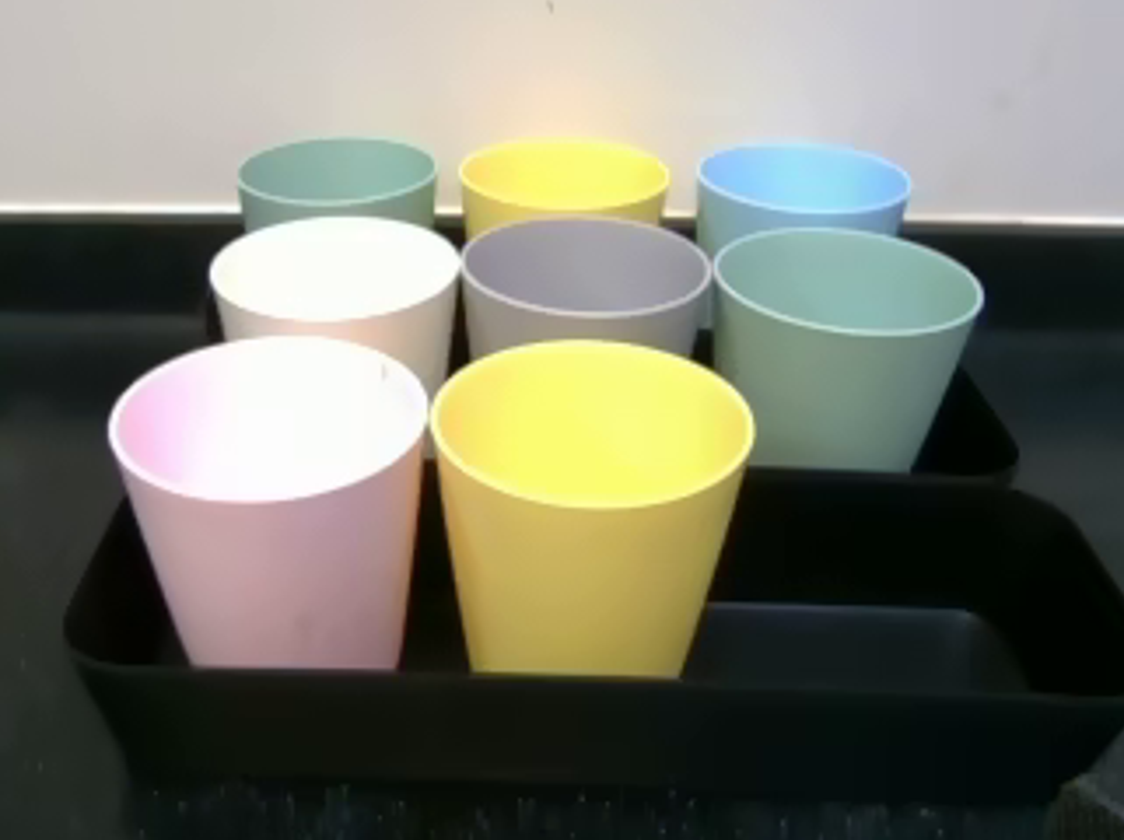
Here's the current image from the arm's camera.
For a two-finger grasp, how wide is the yellow cup near (590,432)? Answer: Maybe 6.5 centimetres.
Ignore everything else; how wide is the pink cup near (271,425)? Answer: Probably around 6.5 centimetres.
dist the yellow cup near (590,432) to the black tray near (877,586)? Answer: Approximately 10.8 centimetres.
